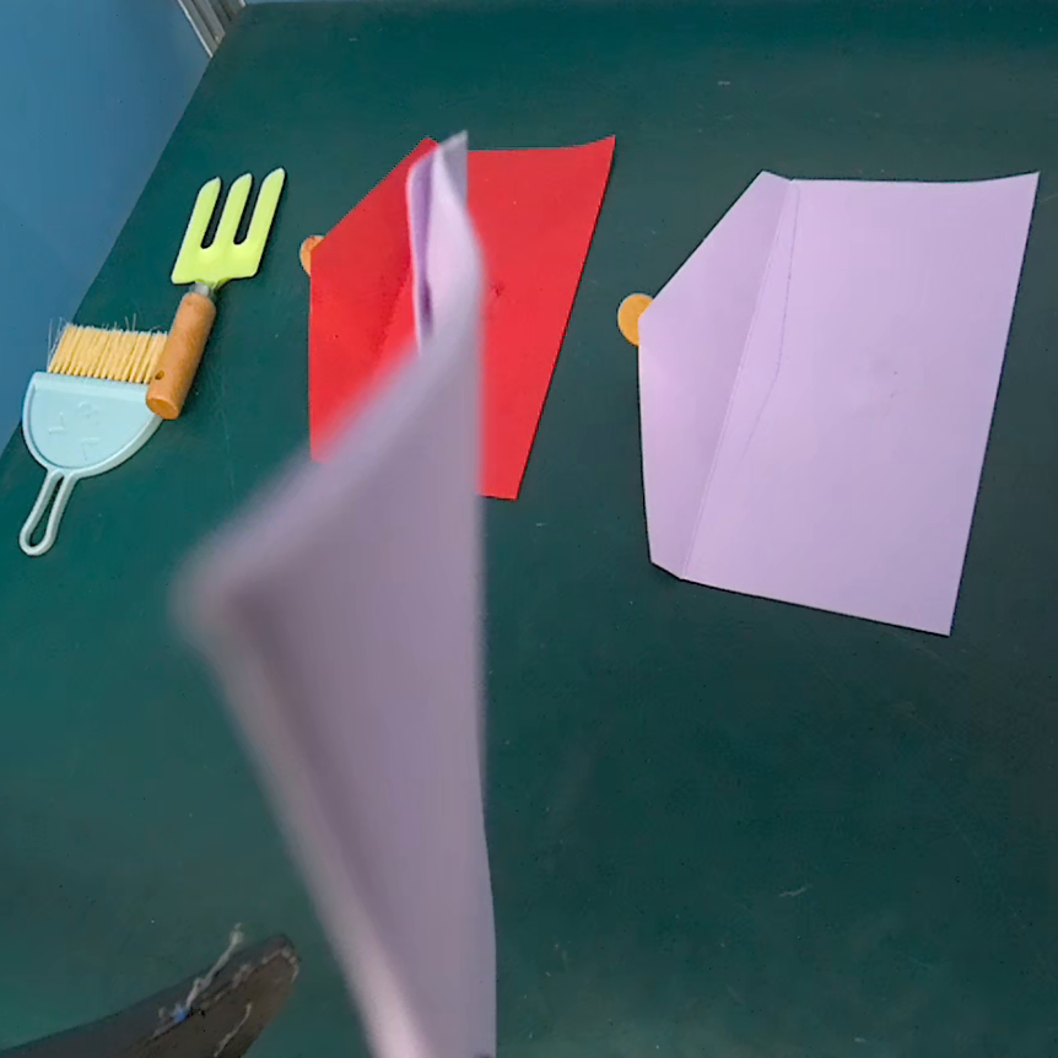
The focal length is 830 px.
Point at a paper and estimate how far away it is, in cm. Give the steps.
Location: (825, 339)
Endpoints: (771, 596), (852, 182)
Span in the image = sqrt((852 - 771)^2 + (596 - 182)^2) = 422 px
True span ≈ 21.8 cm
Depth = focal length * true span / span in the image = 830 * 21.8 / 422 = 42.9 cm
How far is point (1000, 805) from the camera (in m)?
0.32
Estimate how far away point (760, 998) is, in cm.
32.9
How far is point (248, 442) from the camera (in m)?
0.52
